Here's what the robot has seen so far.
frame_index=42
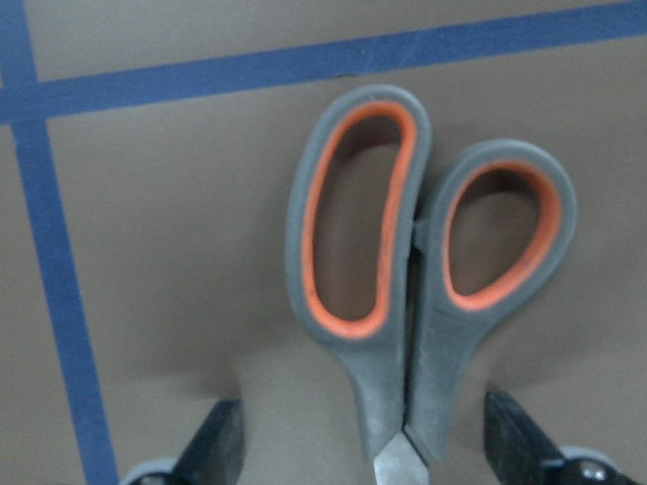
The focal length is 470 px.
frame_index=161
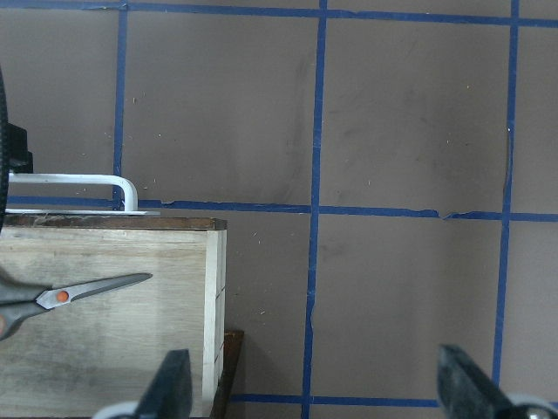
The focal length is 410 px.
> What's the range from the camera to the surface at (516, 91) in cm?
49.3 cm
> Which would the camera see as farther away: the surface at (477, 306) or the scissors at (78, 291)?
the surface at (477, 306)
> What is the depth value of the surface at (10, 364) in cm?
37.0 cm
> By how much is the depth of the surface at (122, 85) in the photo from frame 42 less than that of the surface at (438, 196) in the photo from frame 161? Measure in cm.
36.5 cm
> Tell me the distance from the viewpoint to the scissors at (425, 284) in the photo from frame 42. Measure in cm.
13.0 cm
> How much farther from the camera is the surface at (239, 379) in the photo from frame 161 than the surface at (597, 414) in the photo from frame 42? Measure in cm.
35.6 cm
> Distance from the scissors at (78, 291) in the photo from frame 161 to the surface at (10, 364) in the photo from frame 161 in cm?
9.3 cm
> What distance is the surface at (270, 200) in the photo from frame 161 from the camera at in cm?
49.5 cm
